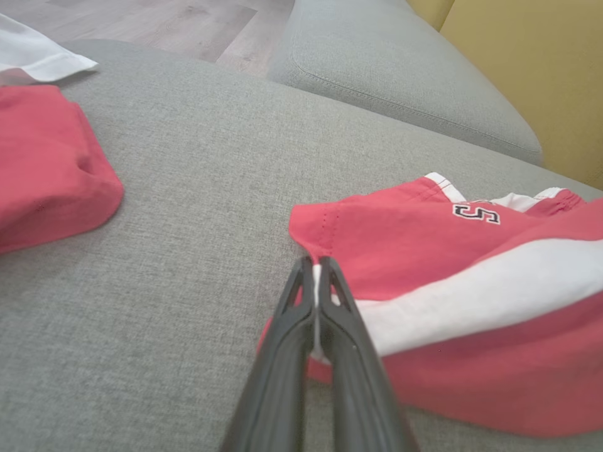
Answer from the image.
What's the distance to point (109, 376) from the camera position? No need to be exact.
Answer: 11 cm
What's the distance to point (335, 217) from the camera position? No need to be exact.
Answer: 15 cm
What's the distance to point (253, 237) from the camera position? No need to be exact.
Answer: 16 cm
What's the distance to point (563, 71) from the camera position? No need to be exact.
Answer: 63 cm
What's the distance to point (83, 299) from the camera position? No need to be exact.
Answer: 12 cm
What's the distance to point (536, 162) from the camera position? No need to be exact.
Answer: 58 cm
